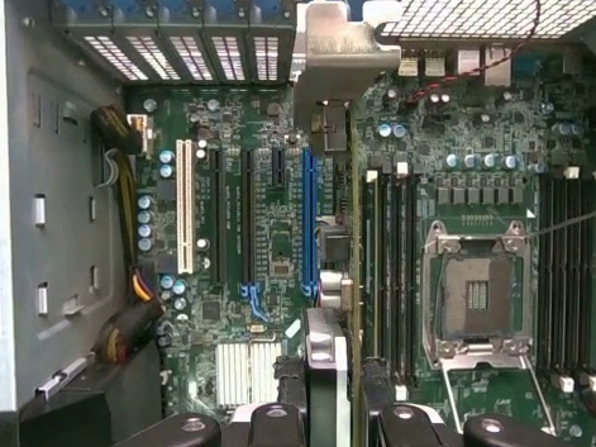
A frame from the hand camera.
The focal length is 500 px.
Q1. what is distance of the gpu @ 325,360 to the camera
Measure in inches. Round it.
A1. approximately 5 inches

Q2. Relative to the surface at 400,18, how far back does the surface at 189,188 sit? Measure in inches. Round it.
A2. approximately 2 inches

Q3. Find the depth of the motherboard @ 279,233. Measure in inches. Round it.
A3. approximately 13 inches

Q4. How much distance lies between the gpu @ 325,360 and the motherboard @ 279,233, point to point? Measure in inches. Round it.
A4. approximately 8 inches

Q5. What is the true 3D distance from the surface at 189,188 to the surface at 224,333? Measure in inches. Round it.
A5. approximately 4 inches

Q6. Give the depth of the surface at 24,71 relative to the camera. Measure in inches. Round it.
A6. approximately 8 inches

